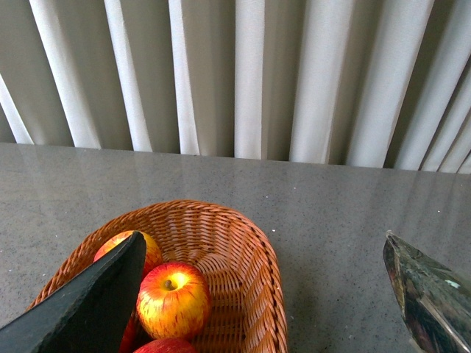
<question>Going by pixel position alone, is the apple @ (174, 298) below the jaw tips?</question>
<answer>yes</answer>
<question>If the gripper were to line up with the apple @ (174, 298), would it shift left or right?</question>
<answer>left</answer>
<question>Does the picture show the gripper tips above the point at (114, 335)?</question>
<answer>yes</answer>
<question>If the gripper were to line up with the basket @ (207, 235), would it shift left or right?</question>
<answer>left</answer>
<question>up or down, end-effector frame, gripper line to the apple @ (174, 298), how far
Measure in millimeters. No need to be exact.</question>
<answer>155 down</answer>
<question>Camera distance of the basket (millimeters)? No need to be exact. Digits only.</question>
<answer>409</answer>
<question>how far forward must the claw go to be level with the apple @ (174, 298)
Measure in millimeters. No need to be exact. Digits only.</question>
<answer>98</answer>
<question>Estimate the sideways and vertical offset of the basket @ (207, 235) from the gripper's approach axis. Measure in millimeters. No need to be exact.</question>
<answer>47 left, 202 down</answer>
